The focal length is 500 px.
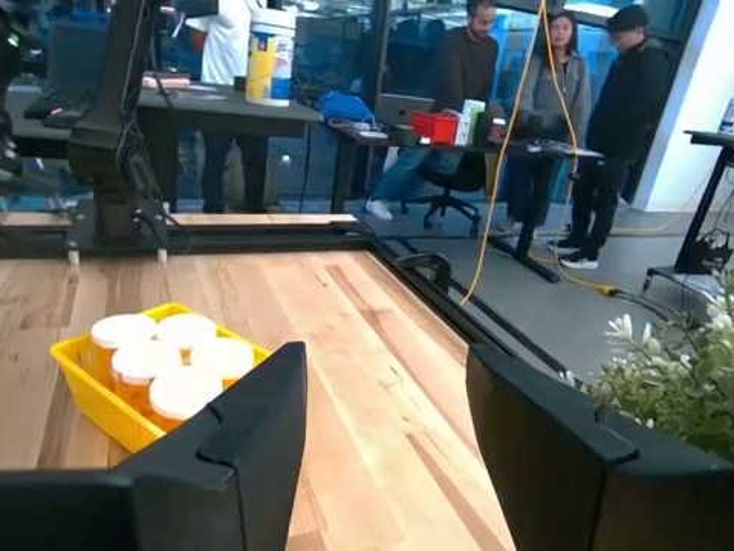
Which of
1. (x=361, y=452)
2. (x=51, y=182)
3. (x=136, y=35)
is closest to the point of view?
(x=361, y=452)

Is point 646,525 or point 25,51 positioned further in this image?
point 25,51

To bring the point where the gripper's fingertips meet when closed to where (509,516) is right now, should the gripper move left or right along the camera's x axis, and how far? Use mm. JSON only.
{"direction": "right", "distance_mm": 18}

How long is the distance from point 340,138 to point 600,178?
166.7 cm

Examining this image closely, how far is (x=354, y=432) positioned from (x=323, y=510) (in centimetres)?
8.3

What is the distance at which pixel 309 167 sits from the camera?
10.723 ft

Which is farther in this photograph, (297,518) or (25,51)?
(25,51)

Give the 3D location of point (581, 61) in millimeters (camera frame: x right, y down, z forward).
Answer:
(1333, -1327, 3130)

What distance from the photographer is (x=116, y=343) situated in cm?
35.2

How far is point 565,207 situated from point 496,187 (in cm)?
72.7

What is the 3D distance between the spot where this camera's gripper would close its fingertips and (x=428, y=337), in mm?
461

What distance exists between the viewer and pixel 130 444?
0.333m

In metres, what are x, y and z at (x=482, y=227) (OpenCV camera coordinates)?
(0.838, -0.350, 3.660)

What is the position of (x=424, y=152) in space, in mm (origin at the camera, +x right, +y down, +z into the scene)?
(359, -776, 3158)

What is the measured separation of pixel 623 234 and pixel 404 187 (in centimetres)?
203.1

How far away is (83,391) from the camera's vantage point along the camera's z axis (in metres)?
0.342

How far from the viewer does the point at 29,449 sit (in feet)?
1.106

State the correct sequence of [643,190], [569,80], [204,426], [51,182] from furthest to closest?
1. [643,190]
2. [569,80]
3. [51,182]
4. [204,426]

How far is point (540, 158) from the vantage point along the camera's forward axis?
10.389 ft

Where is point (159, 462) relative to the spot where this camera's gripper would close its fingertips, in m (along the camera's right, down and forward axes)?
(-0.031, 0.003, -0.052)

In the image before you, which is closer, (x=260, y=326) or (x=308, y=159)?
(x=260, y=326)

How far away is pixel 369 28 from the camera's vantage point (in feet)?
10.549

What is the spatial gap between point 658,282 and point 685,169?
1390 millimetres

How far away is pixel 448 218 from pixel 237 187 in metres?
1.626

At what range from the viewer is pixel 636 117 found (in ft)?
9.761

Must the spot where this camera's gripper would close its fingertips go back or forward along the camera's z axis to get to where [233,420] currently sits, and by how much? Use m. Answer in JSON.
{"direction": "back", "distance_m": 0.040}

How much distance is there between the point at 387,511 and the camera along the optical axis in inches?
13.20
